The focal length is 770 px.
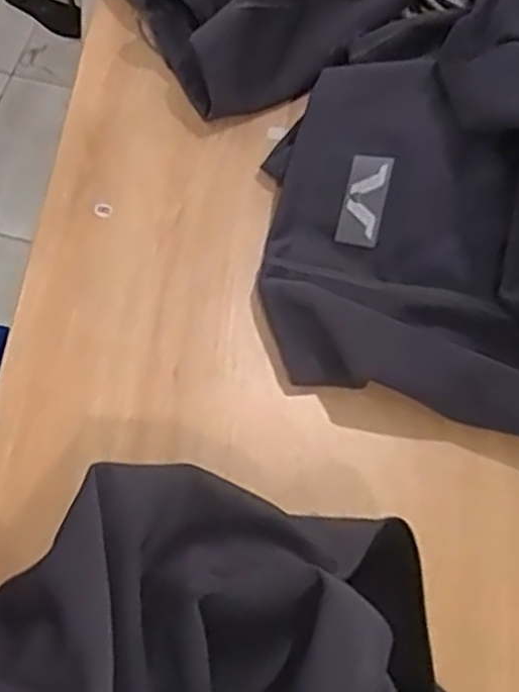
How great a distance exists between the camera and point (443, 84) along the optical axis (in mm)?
482

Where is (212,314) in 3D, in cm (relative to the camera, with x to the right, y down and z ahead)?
(-2.9, -1.9, 46.0)

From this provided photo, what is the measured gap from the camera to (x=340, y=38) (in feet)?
1.825

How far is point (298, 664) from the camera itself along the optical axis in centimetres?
29.6

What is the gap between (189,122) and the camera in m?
0.536

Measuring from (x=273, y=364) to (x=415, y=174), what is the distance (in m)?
0.148

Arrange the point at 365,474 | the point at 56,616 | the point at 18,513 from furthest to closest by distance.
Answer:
the point at 365,474, the point at 18,513, the point at 56,616

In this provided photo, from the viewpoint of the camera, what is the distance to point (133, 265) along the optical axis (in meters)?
0.471

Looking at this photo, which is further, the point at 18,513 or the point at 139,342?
the point at 139,342

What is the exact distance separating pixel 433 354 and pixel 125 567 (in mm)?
213

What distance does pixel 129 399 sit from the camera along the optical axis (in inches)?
16.72

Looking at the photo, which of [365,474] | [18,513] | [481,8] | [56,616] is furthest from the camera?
[481,8]

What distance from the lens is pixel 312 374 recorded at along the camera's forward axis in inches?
17.72

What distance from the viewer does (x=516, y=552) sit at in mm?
432

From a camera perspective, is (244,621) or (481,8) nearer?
(244,621)

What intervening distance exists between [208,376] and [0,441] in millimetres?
120

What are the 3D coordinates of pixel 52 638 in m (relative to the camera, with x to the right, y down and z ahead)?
(-0.078, 0.109, 0.291)

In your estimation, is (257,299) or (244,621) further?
(257,299)

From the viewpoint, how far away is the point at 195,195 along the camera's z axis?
1.651 feet

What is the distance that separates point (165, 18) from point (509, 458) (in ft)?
1.223

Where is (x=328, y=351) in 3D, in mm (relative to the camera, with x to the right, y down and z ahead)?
(38, 2, 450)

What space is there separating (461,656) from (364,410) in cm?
12.7

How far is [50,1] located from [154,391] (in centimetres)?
147.7
